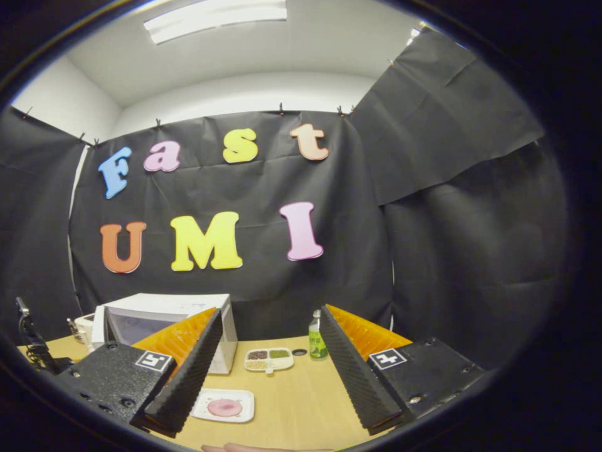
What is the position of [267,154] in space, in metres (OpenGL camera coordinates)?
(-0.169, 0.445, -1.017)

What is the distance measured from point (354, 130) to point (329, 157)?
0.33 metres

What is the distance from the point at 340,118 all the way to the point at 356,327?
4.457 ft

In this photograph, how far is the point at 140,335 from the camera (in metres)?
0.43

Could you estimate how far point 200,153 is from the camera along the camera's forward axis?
3.058 ft

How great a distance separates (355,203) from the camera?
3.278 ft

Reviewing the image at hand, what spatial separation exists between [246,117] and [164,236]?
0.93 meters

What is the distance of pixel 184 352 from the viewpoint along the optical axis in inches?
2.87

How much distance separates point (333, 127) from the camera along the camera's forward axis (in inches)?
43.55

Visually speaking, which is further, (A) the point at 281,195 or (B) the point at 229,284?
(A) the point at 281,195

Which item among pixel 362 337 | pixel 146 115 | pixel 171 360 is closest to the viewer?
pixel 171 360

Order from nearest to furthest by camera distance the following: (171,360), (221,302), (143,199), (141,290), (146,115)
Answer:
1. (171,360)
2. (221,302)
3. (141,290)
4. (143,199)
5. (146,115)

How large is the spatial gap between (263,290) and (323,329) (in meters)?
0.77

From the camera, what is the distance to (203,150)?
937mm

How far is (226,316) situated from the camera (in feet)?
1.90

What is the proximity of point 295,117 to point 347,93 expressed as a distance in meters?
0.76

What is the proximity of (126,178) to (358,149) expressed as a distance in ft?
4.47

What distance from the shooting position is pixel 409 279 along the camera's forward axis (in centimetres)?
77.9

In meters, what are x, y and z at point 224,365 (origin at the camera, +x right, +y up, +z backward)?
(-0.193, -0.459, -0.411)

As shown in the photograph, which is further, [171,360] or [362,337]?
[362,337]

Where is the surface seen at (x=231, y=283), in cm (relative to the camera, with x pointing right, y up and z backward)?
(-30.8, -29.9, -83.8)

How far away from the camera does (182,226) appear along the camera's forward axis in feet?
2.77

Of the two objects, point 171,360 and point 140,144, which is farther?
point 140,144
